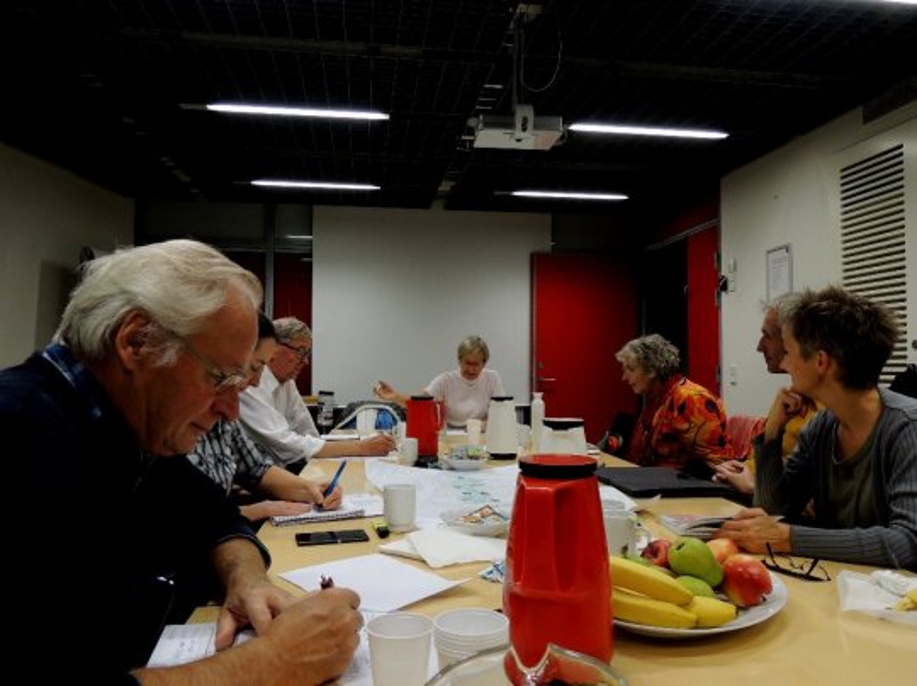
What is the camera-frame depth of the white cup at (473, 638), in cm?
81.4
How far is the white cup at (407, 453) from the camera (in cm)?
243.0
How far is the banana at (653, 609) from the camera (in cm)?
92.5
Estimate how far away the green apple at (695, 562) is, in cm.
105.2
